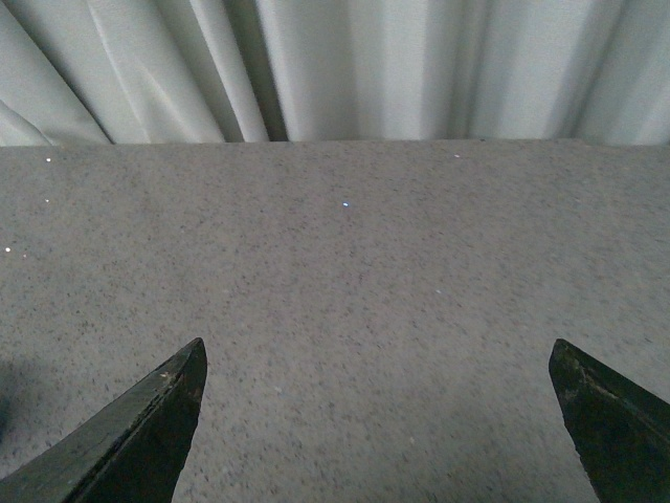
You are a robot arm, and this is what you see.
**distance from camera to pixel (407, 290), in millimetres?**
347

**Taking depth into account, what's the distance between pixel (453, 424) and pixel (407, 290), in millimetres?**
111

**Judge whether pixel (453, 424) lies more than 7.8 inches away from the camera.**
Yes.

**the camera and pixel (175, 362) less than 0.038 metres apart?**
No.

